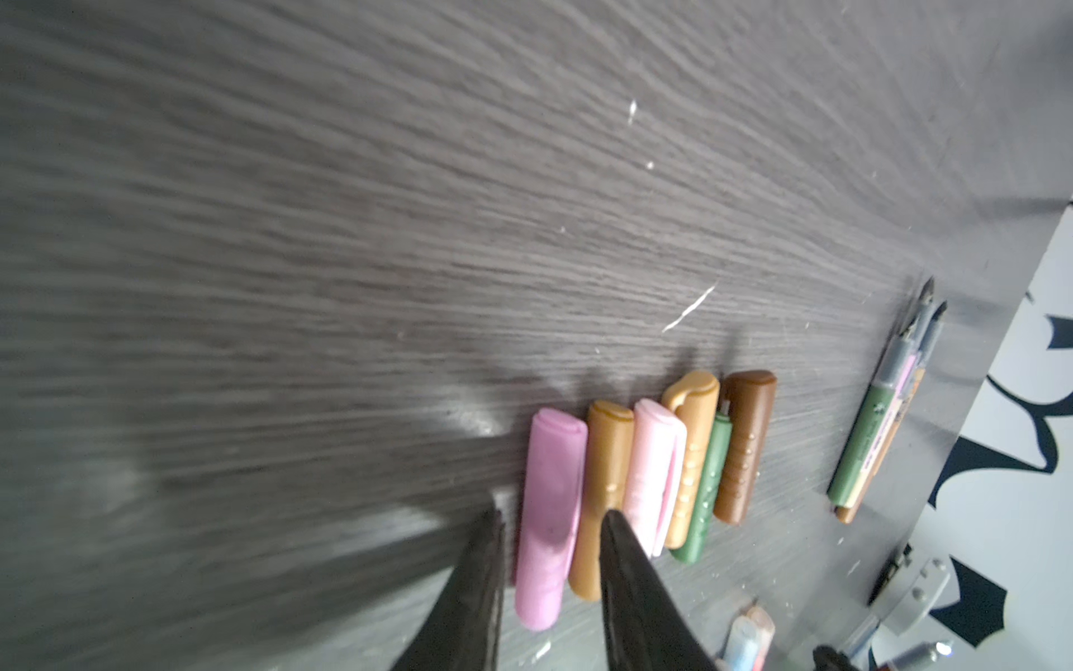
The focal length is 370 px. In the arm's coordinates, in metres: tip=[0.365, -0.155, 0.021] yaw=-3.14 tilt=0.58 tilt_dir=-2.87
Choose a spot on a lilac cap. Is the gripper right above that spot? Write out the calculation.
Lilac cap: pixel (552, 464)
Where the gripper would land: (547, 537)
Error right in the image ≈ 0.001 m
Error up in the image ≈ 0.019 m
Image right, in the arm's axes = (cos(yaw), sin(yaw)) = (cos(-3.14), sin(-3.14)) = (-1.000, -0.002)
Image up, in the arm's axes = (-sin(yaw), cos(yaw)) = (0.002, -1.000)
Move = error right × image right + error up × image up = 0.001 × (-1.000, -0.002) + 0.019 × (0.002, -1.000) = (-0.001, -0.019) m
Target = tip + move = (0.365, -0.155) + (-0.001, -0.019) = (0.364, -0.174) m
Distance to move = √((-0.001)² + (-0.019)²) = 0.019 m
Lined up (within 0.02 m)? 0.019 < 0.02, so yes
